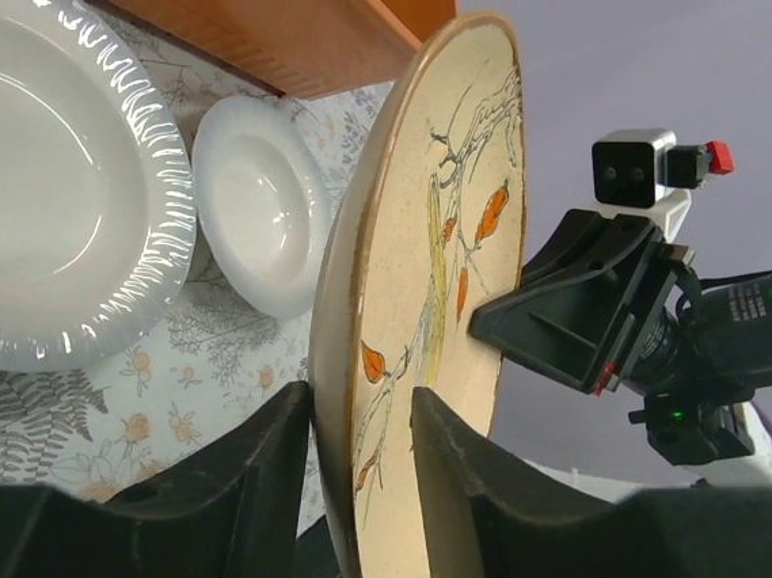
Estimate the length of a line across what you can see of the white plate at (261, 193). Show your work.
Real size: about 17.7 cm
Edge pixels: (248, 97), (279, 316)
Size in pixels = sqrt((279 - 248)^2 + (316 - 97)^2) = 221 px
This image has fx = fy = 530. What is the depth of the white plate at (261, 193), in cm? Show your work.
Depth = focal length * real size / size in pixels = 530 * 17.7 / 221 = 42.4 cm
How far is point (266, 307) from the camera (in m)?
0.421
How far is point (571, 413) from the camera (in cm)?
86.2
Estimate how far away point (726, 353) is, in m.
0.319
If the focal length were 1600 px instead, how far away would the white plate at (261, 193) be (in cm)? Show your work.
Depth = focal length * real size / size in pixels = 1600 * 17.7 / 221 = 128.1 cm
